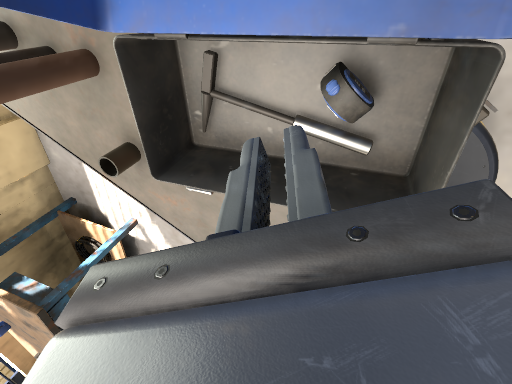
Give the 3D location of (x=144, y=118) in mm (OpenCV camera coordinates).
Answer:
(-164, -108, 399)

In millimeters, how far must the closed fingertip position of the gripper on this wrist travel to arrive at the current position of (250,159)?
28

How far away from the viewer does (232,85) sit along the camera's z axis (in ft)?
1.423

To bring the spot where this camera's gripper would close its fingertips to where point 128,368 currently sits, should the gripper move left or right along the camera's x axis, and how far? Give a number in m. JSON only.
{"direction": "left", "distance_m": 0.037}

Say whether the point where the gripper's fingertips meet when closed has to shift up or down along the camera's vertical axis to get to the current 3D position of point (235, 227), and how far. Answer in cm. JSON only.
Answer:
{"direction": "down", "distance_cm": 3.8}

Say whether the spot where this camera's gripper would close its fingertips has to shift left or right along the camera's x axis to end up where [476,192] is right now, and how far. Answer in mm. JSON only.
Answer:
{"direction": "right", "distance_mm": 35}

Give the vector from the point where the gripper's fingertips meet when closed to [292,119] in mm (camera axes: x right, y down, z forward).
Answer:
(44, -86, 261)

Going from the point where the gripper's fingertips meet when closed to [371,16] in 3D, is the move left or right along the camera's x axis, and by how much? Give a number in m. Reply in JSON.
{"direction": "right", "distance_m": 0.086}

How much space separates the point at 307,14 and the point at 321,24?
0.016 m

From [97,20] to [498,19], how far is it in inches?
14.88

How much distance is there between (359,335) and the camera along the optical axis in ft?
0.142

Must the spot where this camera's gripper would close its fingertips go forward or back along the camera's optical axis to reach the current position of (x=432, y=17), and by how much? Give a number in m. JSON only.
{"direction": "forward", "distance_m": 0.063}

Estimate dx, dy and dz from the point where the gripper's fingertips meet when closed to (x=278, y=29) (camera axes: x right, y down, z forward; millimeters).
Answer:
(9, -128, 102)

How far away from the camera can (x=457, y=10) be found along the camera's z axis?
0.210m

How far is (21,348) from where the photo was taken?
2371mm

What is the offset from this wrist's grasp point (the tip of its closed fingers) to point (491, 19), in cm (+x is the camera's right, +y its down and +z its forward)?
(16.6, -10.5, 5.2)

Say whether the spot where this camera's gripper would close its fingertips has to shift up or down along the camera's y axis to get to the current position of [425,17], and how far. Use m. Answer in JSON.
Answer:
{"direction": "up", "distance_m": 0.115}

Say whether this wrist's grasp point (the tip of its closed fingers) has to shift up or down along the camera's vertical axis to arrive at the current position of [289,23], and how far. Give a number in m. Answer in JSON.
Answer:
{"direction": "up", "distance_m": 0.131}

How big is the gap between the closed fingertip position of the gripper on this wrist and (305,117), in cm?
28.0
